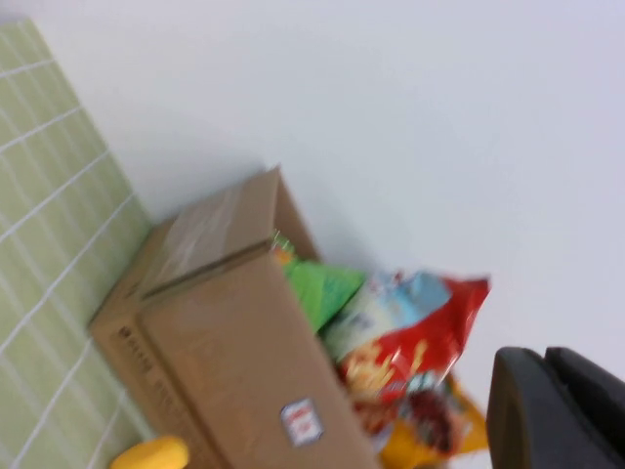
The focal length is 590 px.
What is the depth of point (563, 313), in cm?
66.3
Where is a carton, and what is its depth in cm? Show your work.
Position in the image: (202, 329)
Opposite edges: (120, 377), (307, 324)
Size in the image = √((307 − 120)² + (377 − 324)²) = 194 px
Actual size ≈ 14.6 cm
Distance from the camera = focal length × actual size ÷ size in the image = 590 × 14.6 ÷ 194 = 44.4 cm
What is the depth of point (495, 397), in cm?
11.1
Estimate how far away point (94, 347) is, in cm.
43.0
